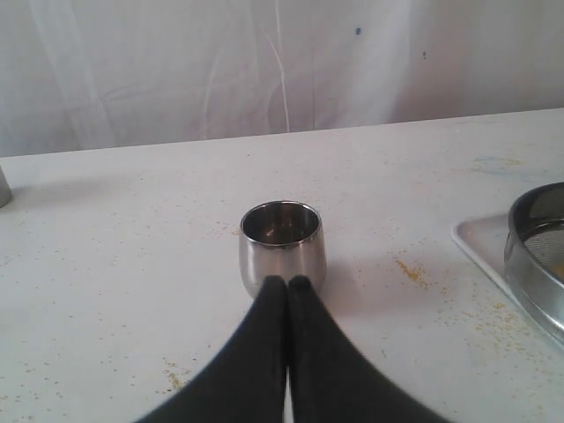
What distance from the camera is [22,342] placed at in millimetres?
352

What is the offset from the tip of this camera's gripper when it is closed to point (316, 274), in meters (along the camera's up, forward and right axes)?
(-0.035, 0.232, 0.028)

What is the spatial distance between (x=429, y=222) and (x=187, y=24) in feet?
1.608

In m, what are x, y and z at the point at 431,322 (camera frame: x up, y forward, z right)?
(-0.103, 0.347, 0.120)

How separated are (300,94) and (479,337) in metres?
0.528

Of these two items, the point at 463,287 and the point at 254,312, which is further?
the point at 463,287

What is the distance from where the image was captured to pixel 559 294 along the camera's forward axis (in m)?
0.293

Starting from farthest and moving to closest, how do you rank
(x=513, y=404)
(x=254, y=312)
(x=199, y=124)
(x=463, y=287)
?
(x=199, y=124) > (x=463, y=287) > (x=513, y=404) > (x=254, y=312)

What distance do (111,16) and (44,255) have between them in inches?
16.21

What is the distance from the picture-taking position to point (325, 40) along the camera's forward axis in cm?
72.3

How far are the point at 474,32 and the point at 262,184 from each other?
0.450 metres

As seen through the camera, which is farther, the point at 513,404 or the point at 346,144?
the point at 346,144

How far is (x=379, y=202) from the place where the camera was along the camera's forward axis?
0.515 meters

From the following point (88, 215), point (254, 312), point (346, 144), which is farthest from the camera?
point (346, 144)

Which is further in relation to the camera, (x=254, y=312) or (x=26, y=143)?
(x=26, y=143)

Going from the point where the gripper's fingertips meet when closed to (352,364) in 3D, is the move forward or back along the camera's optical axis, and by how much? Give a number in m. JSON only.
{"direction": "back", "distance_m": 0.045}

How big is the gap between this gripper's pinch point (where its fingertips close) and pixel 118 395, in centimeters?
24.1

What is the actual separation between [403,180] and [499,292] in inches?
8.31

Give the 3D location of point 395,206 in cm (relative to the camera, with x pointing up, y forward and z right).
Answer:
(-1.7, 50.5, 13.3)

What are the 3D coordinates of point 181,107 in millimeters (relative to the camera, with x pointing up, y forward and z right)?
(148, 767, -176)

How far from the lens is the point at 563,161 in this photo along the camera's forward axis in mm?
573

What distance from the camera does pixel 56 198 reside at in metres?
0.583

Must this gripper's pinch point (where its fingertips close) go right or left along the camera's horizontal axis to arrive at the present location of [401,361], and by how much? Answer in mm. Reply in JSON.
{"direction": "right", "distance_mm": 85}

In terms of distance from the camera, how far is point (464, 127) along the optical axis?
0.698 meters

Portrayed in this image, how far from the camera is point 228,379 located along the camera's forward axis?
0.232 ft

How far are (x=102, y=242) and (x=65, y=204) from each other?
0.131m

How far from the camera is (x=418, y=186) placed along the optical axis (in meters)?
0.542
